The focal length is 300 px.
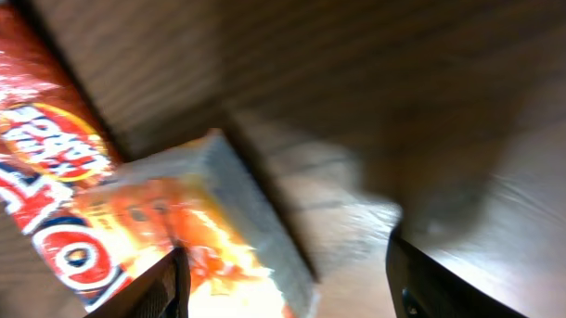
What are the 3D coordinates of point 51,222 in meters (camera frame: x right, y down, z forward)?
(-0.086, 0.023, 0.109)

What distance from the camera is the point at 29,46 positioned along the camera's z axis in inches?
3.67

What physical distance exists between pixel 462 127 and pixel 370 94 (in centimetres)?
2.3

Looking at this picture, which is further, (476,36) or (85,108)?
(85,108)

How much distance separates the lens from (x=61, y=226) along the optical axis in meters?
0.110

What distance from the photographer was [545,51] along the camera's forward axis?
6.1 cm

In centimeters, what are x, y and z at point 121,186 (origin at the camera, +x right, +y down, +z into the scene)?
(-4.9, 0.8, 8.9)

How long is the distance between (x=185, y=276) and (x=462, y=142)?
86 millimetres

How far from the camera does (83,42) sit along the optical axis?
0.095 m

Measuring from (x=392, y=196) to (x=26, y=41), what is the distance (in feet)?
0.402

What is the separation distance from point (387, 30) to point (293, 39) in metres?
0.022

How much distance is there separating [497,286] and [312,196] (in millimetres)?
62

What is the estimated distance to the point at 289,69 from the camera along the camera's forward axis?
7.9 cm

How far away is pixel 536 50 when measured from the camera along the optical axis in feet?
0.201

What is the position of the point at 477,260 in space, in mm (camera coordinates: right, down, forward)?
(57, 30, 88)

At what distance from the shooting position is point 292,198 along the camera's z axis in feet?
0.323

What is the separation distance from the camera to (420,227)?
0.089 meters

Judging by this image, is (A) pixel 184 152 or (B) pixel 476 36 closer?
(B) pixel 476 36

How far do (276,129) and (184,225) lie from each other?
0.038 m

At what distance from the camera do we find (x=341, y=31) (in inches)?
2.79

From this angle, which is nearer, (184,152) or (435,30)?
(435,30)
